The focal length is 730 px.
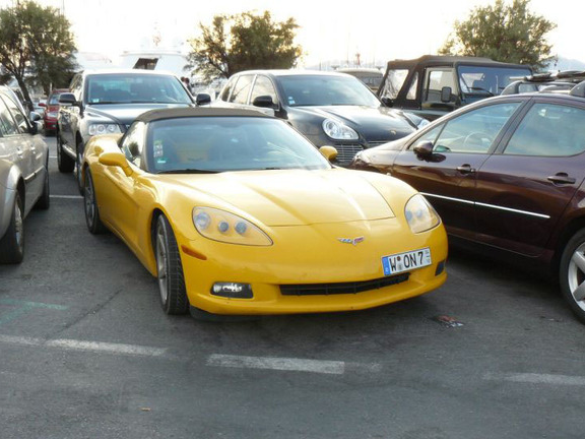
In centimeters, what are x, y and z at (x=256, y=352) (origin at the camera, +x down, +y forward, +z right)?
(75, 413, -20)

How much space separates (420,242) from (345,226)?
0.53m

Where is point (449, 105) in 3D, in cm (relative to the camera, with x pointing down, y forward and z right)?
(-177, 1134, 243)

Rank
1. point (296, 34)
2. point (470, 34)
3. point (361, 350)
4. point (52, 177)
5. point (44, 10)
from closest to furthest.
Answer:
point (361, 350), point (52, 177), point (470, 34), point (44, 10), point (296, 34)

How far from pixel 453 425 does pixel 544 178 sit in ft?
7.62

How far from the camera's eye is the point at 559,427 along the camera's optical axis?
321 centimetres

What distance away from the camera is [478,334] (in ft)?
14.6

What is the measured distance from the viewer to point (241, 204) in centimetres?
450

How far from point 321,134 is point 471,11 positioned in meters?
28.1

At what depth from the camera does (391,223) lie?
456 centimetres

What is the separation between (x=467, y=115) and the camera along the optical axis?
19.6 feet

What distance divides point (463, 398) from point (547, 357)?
0.85m

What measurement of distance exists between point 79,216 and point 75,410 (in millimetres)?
5264

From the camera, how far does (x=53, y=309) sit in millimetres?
4903

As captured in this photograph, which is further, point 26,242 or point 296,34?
point 296,34

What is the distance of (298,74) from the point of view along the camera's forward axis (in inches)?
436

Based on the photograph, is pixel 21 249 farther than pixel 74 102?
No

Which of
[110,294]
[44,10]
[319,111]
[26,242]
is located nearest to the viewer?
[110,294]

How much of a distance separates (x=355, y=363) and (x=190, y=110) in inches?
120

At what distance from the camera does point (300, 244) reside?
4.22 m

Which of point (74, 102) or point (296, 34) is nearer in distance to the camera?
point (74, 102)

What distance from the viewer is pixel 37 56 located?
4204 cm

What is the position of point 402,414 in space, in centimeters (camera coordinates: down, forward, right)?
(88, 333, 50)
